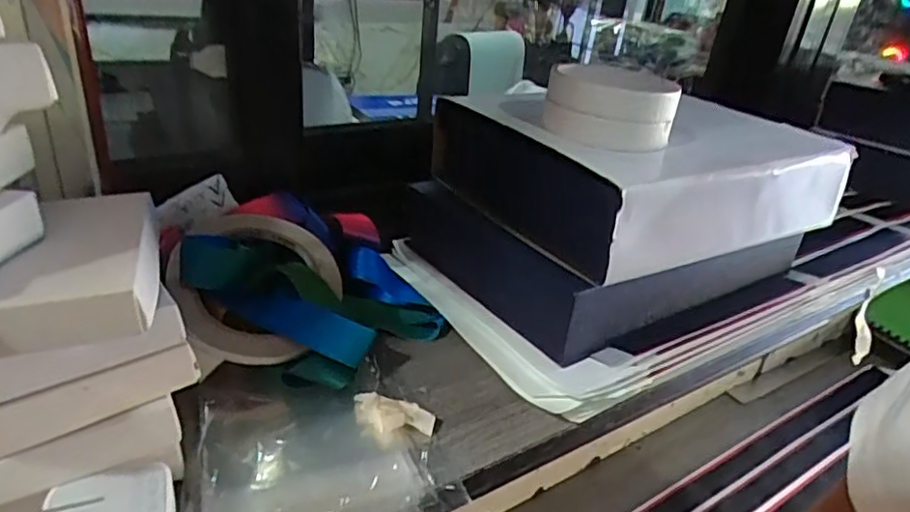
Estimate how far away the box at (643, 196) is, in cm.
45.1
